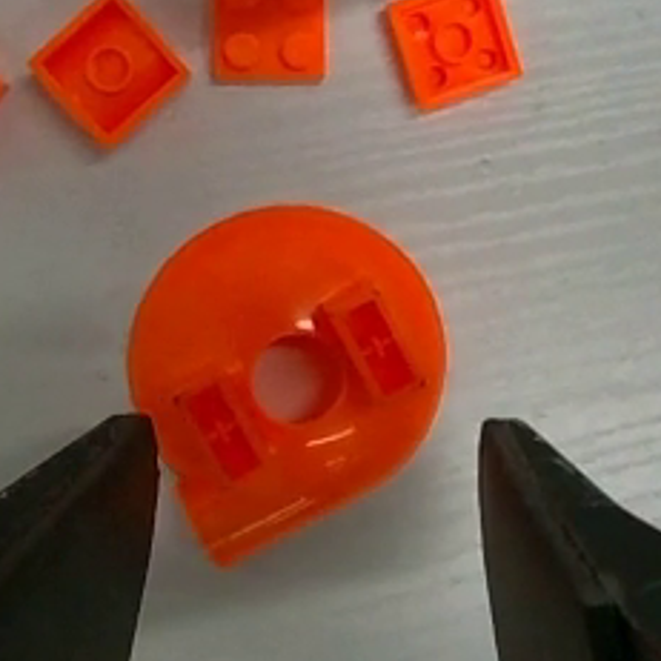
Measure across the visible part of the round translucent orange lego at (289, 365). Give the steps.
Actual span ≈ 4.5 cm
Edges: (216, 224), (356, 493)
Span in pixels = √((356 - 216)² + (493 - 224)²) = 303 px
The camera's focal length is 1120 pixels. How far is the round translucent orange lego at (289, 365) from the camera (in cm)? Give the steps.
Depth = focal length × actual span / span in pixels = 1120 × 4.5 / 303 = 16.6 cm
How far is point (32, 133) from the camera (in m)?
0.16
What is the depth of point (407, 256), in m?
0.17
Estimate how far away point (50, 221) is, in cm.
16.0
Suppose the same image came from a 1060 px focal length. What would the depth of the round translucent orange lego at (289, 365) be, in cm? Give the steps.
Depth = focal length × actual span / span in pixels = 1060 × 4.5 / 303 = 15.7 cm
